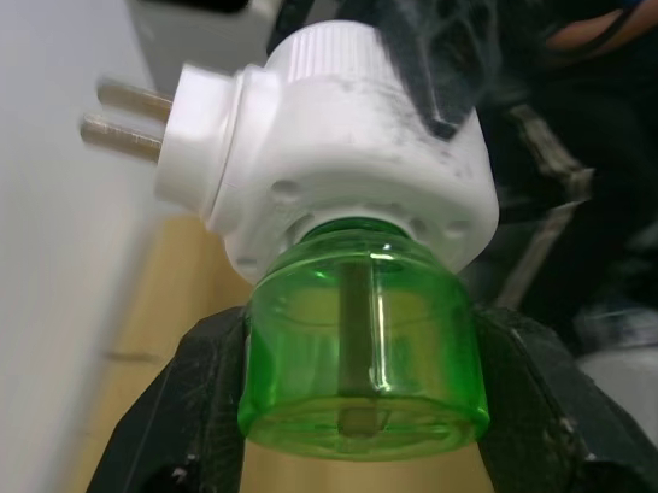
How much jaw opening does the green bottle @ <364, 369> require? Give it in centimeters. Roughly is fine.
Roughly 4 cm
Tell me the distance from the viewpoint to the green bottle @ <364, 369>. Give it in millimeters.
Roughly 68 mm
